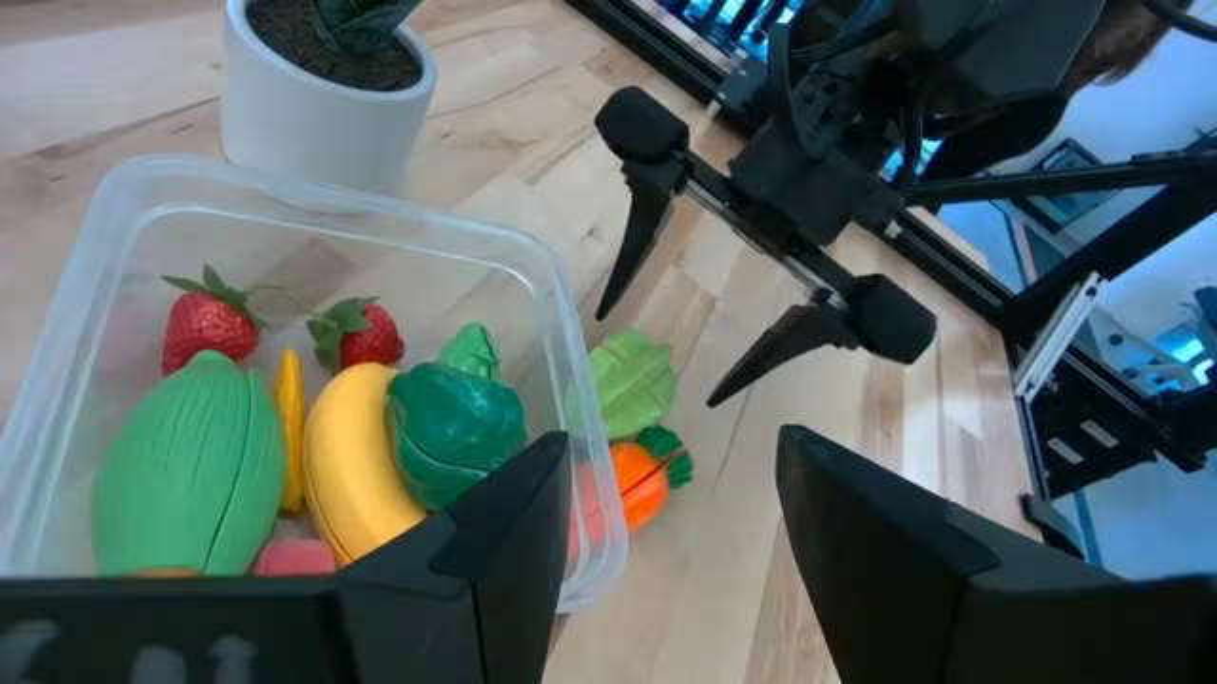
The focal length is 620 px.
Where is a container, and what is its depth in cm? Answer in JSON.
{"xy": [187, 211], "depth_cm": 21.8}
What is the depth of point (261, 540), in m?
0.19
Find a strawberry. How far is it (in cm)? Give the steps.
Position in the image: (352, 331)
Edges: (315, 347), (394, 324)
Span in pixels = sqrt((394 - 315)**2 + (347 - 324)**2) = 82 px
Physical span ~ 3.3 cm
Distance = focal length * physical span / span in pixels = 620 * 3.3 / 82 = 25.0 cm
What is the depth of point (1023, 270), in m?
3.39
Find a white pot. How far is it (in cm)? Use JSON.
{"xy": [310, 130], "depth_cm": 28.3}
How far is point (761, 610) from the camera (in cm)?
30.6
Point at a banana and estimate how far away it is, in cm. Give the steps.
Position in the image: (366, 510)
Edges: (305, 473), (393, 456)
Span in pixels = sqrt((393 - 305)**2 + (473 - 456)**2) = 90 px
Physical span ~ 3.1 cm
Distance = focal length * physical span / span in pixels = 620 * 3.1 / 90 = 21.4 cm
